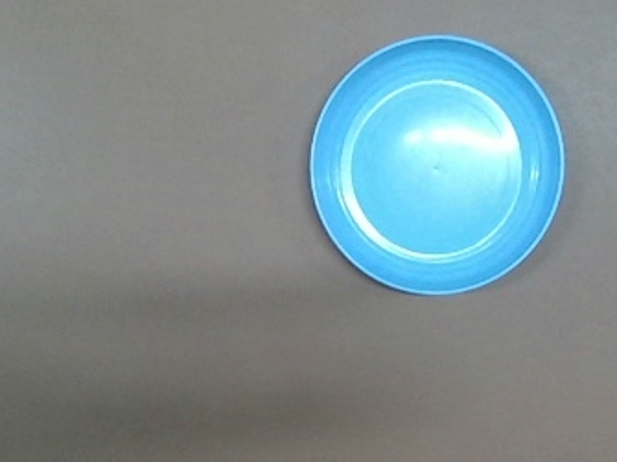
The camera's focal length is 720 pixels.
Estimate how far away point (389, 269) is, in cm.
57.8
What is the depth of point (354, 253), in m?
0.572
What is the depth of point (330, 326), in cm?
60.4
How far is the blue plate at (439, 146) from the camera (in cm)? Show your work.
Actual size ≈ 19.6 cm
Opposite edges: (437, 37), (437, 293)
Size in the image = 293 − 37 = 256 px
Depth = focal length × actual size / size in the image = 720 × 19.6 / 256 = 55.1 cm
